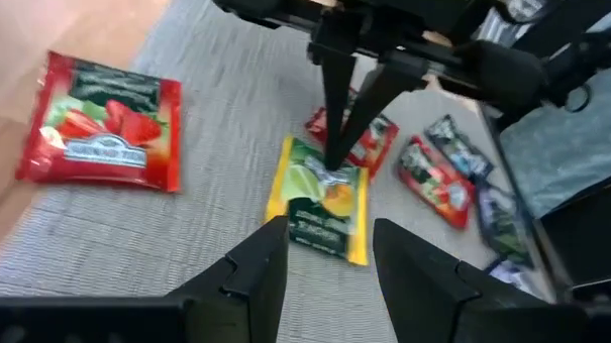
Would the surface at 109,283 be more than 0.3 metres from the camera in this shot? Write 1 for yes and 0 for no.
0
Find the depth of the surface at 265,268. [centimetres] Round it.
7 centimetres.
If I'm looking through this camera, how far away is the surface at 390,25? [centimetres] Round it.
19 centimetres.
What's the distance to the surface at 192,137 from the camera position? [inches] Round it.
7 inches.
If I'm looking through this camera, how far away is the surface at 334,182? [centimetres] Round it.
22 centimetres.
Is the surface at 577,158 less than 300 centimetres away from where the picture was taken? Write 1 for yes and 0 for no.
1
